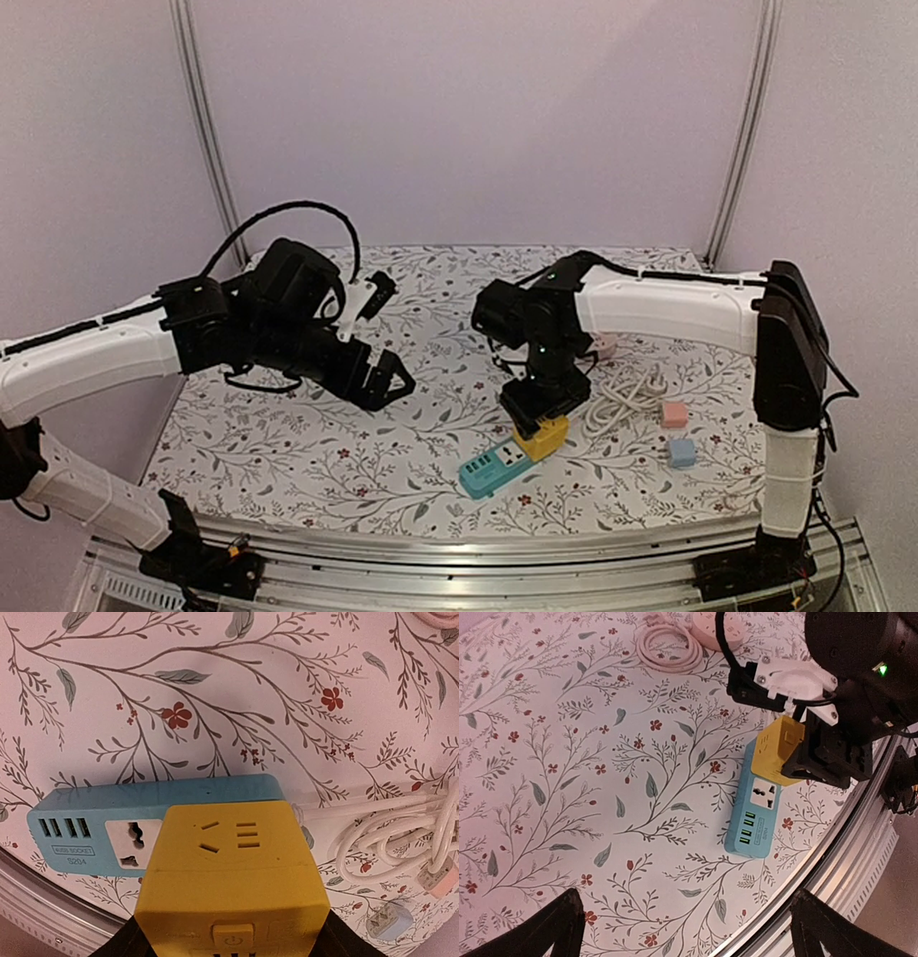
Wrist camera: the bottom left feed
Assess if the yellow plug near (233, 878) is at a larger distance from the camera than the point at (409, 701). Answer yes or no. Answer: No
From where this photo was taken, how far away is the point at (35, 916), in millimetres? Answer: Close to 200 millimetres.
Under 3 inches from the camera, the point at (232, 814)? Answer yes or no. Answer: No
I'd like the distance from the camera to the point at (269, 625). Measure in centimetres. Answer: I'd estimate 11.0 centimetres.
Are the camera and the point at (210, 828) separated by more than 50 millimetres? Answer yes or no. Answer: Yes
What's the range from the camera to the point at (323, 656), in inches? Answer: About 4.6 inches.
